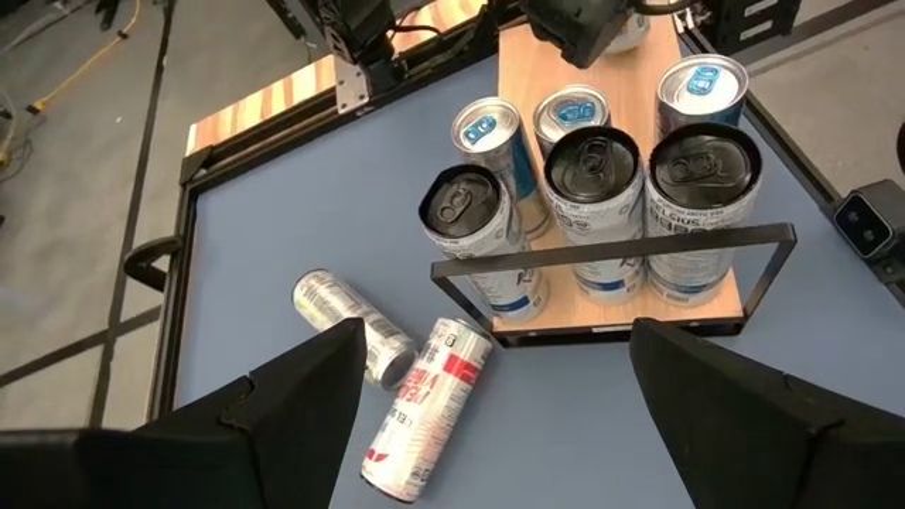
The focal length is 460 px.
- Say how the jaws should travel, in their own frame, to arrive at the black-topped can @ (704, 157).
- 12.2 cm right, 2.2 cm up and 15.1 cm forward
- Estimate how much forward motion is left before the fingertips draw level with the silver can @ (488, 136).
- 24.5 cm
- Does the ray from the fingers go within 1.2 cm of the silver can @ (488, 136)?
- no
